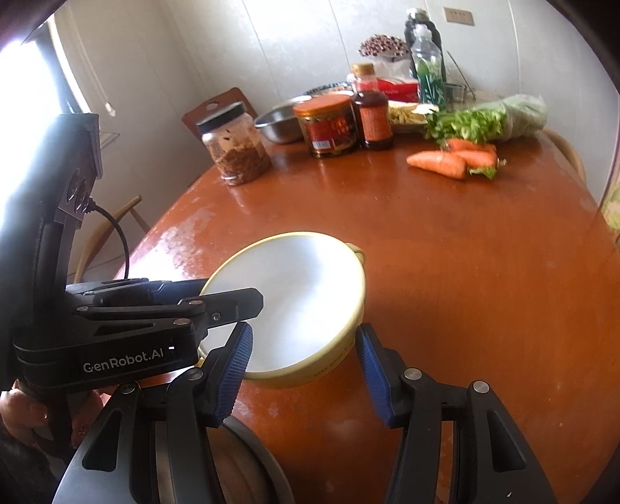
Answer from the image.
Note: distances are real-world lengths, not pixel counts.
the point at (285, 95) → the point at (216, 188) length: 0.916 metres
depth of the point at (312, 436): 0.140 metres
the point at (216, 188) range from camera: 0.437 metres
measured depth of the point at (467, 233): 0.209 metres
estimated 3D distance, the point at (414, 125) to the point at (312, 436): 0.468 metres
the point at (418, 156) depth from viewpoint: 0.286 metres
